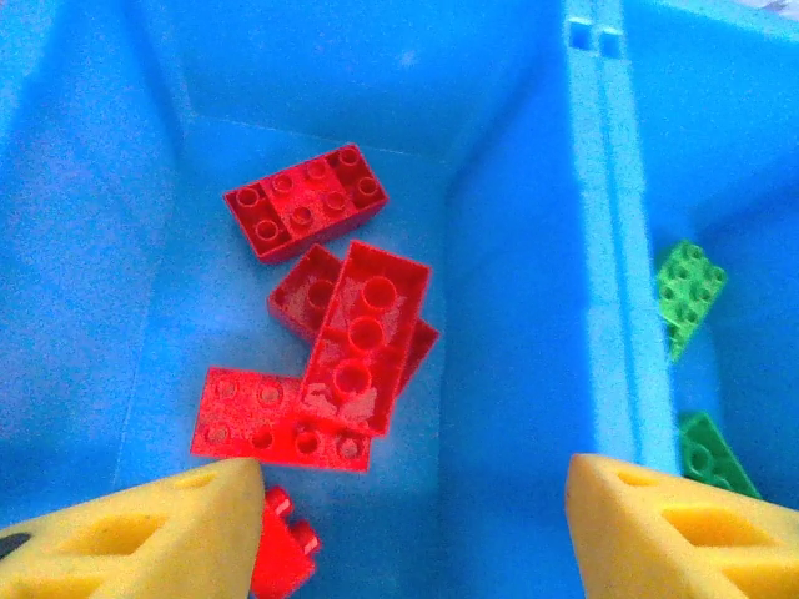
The horizontal offset in the image from the tool tip to the red rectangular plastic brick at [362, 346] is 1.7 cm to the left.
Lining my fingers up with the red lego at [297, 302] takes a sideways move of 4.7 cm to the left.
Measured at the fingertips, my distance to the red block at [326, 196] is 14.1 cm.
